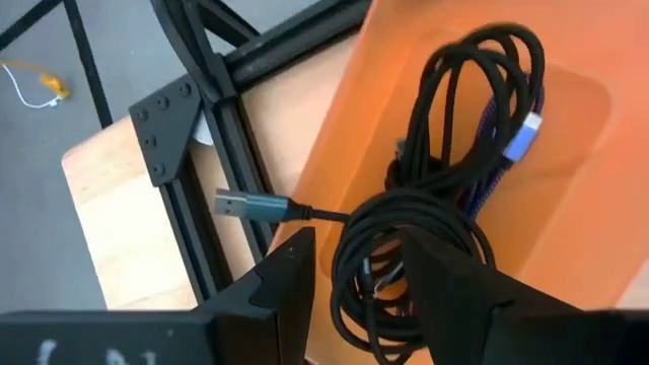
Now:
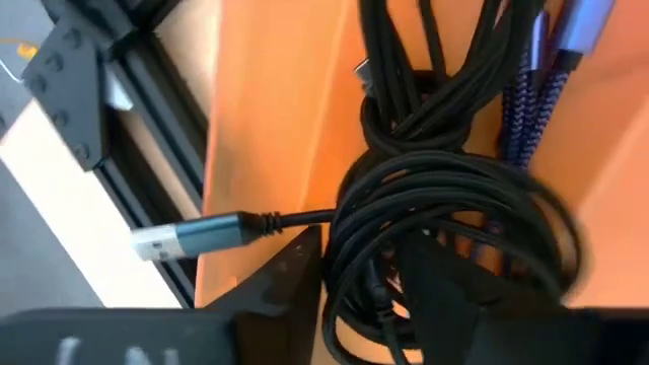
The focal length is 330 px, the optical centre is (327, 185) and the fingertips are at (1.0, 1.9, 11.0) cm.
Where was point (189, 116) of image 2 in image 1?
[253, 158]
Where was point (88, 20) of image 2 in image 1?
[207, 82]
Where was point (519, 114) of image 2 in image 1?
[472, 192]
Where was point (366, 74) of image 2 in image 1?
[401, 146]
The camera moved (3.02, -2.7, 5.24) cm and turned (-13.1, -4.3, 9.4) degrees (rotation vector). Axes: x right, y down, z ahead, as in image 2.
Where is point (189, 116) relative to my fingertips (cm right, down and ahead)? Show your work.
Match in image 1: (253, 158)
Lens distortion: small
Without the rotation = (253, 158) rotated by (13.1, 4.3, -9.4) degrees = (266, 92)
Shift in x = 266 − 189 = 77 px
Pixels from centre = 266 − 327 = -61 px
Depth = (focal length × move right − pixels from centre × move ahead) ÷ shift = (330 × 3.02 − (-61) × 5.24) ÷ 77 = (996.6 − (-319.64)) ÷ 77 = 1316.24 ÷ 77 = 17.1 cm
Right of the camera = (x − centre x) × depth ÷ focal length = (189 − 327) × 17.1 ÷ 330 = -7.2 cm
Down from the camera = (y − centre y) × depth ÷ focal length = (116 − 185) × 17.1 ÷ 330 = -3.6 cm
From the fingertips = (right, down, depth) − fingertips = (-7.2, -3.6, 17.1) − (1.0, 1.9, 11.0) = (-8.2, -5.5, 6.1) cm
Between the fingers? no
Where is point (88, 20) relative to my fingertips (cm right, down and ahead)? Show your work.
Match in image 1: (207, 82)
Lens distortion: small
Without the rotation = (207, 82) rotated by (13.1, 4.3, -9.4) degrees = (202, 17)
Shift in x = 202 − 88 = 114 px
Pixels from centre = 202 − 327 = -125 px
Depth = (focal length × move right − pixels from centre × move ahead) ÷ shift = (330 × 3.02 − (-125) × 5.24) ÷ 114 = (996.6 − (-655)) ÷ 114 = 1651.6 ÷ 114 = 14.5 cm
Right of the camera ≈ -10.7 cm
Down from the camera ≈ -7.4 cm
From the fingertips = (right, down, depth) − fingertips = (-10.7, -7.4, 14.5) − (1.0, 1.9, 11.0) = (-11.7, -9.3, 3.5) cm
Between the fingers? no
